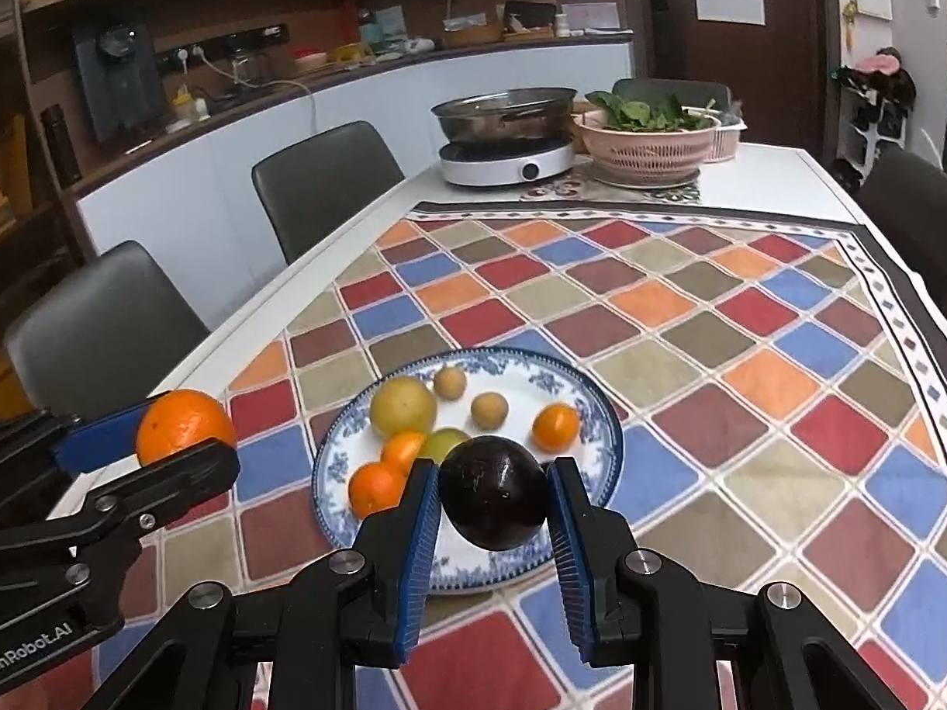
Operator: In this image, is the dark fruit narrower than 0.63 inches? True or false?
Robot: False.
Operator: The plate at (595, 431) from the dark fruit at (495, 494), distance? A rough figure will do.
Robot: Approx. 9 inches.
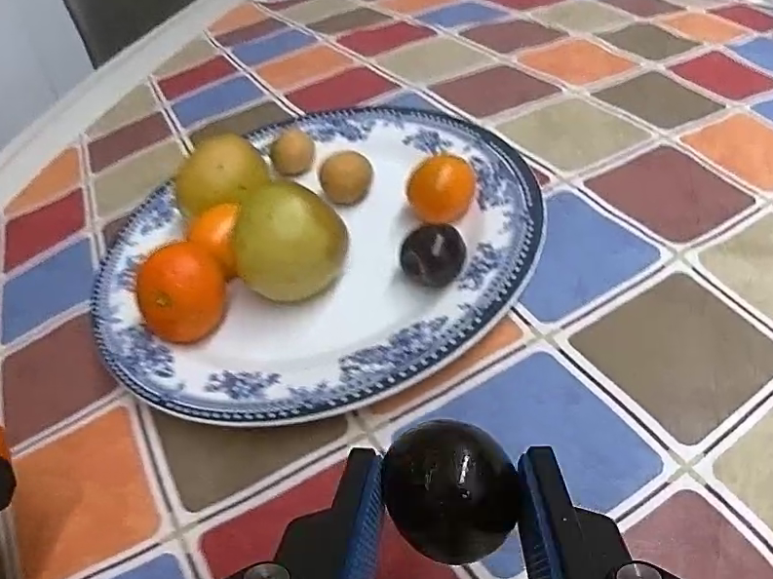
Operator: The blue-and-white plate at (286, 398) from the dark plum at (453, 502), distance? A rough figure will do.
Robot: Approx. 4 inches.
